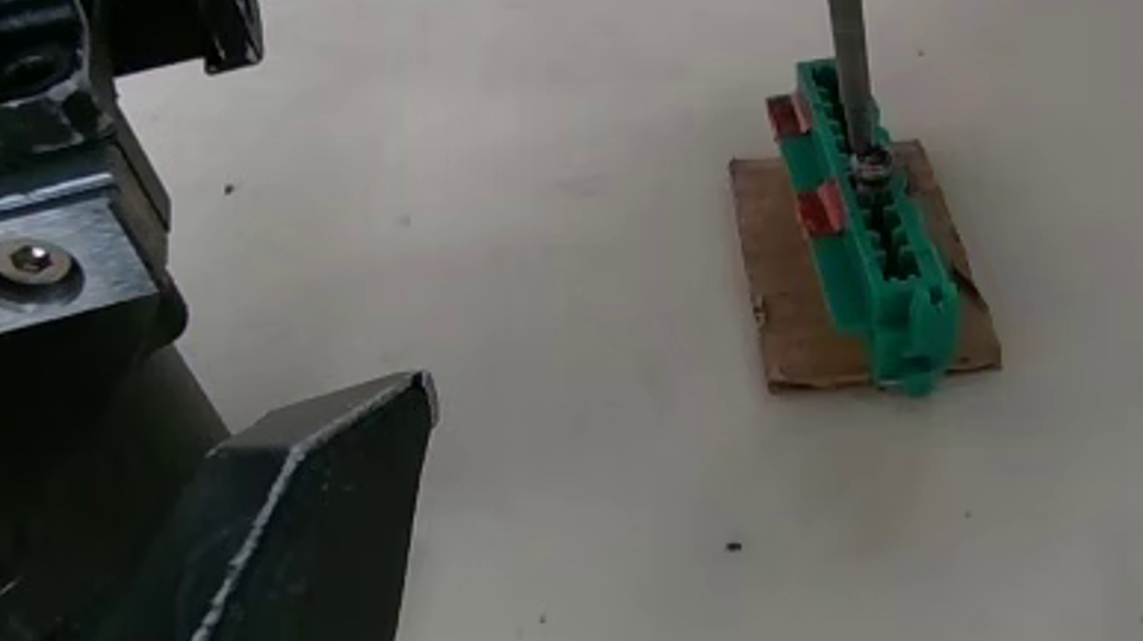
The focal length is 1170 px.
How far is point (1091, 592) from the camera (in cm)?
11.8
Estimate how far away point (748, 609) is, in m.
0.118
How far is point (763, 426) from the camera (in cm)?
13.4
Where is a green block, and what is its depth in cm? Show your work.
Location: (890, 282)
Opposite edges: (814, 251), (916, 204)
Size in the image = sqrt((916 - 814)^2 + (251 - 204)^2) = 112 px
True size: about 1.3 cm
Depth = focal length * true size / size in the image = 1170 * 1.3 / 112 = 13.6 cm
